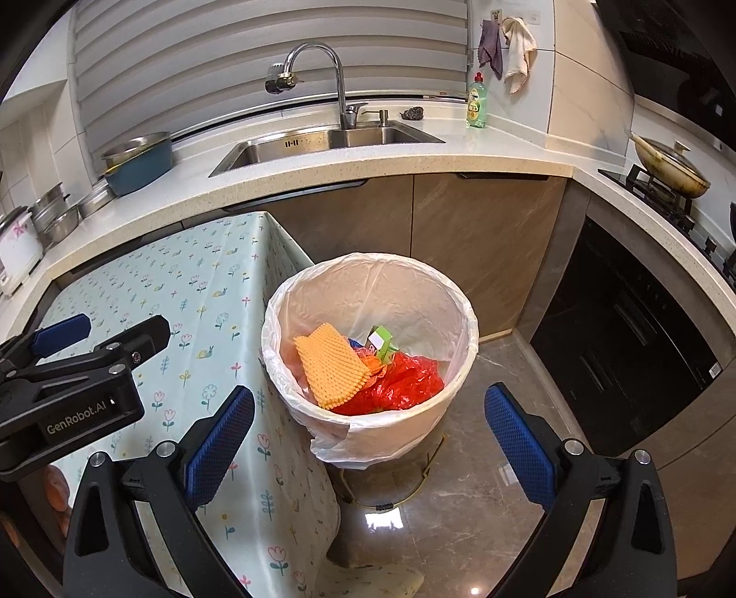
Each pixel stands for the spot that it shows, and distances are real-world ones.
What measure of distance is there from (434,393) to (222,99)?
45.11 inches

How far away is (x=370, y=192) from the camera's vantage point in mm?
560

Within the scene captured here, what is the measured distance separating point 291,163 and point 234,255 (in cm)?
25.2

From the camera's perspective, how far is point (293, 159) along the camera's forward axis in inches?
20.68

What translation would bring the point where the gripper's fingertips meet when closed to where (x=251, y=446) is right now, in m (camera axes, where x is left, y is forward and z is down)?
(0.097, 0.070, 0.075)

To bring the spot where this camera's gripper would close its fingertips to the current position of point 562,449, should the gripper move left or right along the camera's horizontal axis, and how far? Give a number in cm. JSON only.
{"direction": "right", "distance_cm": 5.6}

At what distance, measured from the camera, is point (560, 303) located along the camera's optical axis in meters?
0.82

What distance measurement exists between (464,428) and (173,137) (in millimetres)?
1536

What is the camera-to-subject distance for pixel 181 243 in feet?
1.47

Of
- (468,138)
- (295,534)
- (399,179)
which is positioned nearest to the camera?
(295,534)

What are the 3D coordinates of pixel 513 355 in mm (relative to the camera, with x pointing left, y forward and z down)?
(-598, 1076, 190)

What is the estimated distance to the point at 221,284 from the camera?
34.4 centimetres

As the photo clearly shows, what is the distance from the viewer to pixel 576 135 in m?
0.64

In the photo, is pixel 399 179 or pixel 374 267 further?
pixel 399 179

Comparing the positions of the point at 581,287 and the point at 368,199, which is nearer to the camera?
the point at 368,199

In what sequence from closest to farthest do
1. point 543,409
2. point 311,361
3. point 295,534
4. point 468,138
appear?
point 295,534 → point 311,361 → point 468,138 → point 543,409

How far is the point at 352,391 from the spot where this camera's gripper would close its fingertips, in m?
0.16

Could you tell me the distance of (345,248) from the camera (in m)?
0.64

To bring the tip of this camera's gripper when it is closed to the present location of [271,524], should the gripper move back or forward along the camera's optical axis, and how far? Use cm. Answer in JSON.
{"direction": "forward", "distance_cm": 2.9}

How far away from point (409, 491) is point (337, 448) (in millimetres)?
640

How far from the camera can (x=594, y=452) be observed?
0.68 metres

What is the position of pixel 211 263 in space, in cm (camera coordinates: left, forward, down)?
(24.0, 38.3, -7.0)

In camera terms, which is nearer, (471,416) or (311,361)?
(311,361)

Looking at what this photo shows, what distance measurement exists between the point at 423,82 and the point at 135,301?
3.938 ft

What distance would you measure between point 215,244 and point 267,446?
13.99 inches

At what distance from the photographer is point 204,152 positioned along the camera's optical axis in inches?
31.84

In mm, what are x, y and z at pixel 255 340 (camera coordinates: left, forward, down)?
(120, 284, 32)
